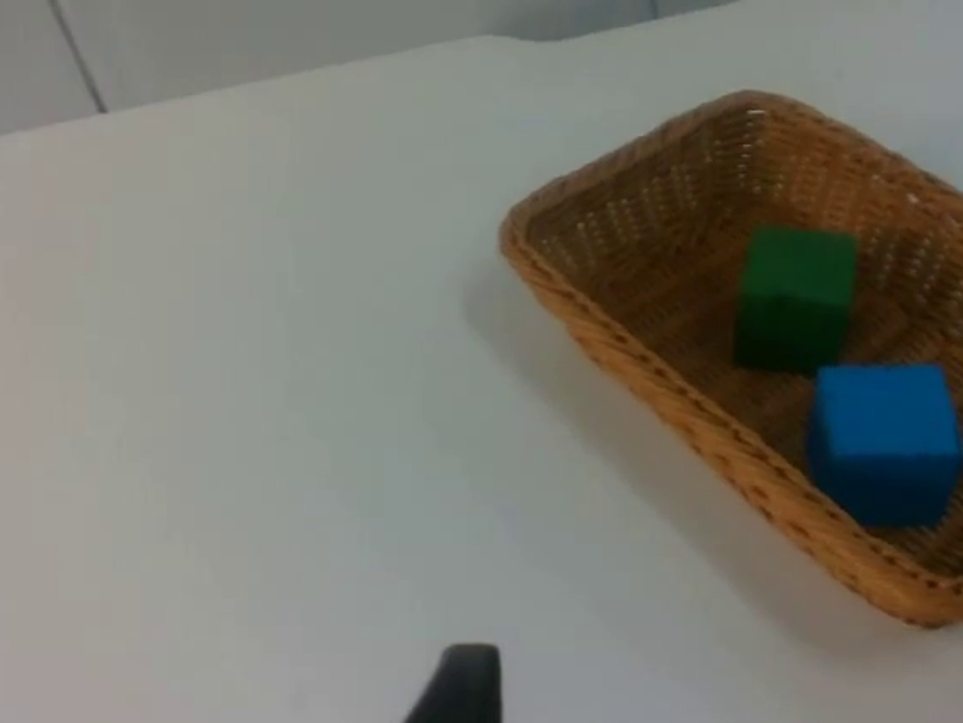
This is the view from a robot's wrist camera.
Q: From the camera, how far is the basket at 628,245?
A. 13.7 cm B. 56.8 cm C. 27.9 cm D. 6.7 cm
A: B
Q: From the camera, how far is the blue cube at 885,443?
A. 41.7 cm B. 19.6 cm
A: A
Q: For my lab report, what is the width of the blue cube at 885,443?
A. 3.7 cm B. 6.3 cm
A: B
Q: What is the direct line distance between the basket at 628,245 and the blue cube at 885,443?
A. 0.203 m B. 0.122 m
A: A
